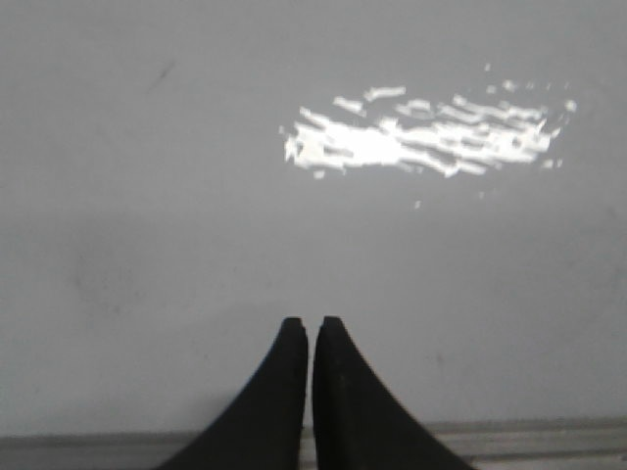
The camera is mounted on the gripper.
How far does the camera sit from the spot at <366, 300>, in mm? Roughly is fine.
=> 174
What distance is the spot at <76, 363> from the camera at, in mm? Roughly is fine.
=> 167
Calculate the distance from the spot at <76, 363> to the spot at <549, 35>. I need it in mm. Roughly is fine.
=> 220
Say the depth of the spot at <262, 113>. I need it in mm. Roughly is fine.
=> 187
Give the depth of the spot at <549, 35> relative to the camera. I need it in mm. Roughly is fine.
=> 201
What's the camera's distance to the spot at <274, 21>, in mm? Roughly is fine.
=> 196
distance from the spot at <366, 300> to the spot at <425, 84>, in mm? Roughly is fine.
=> 89
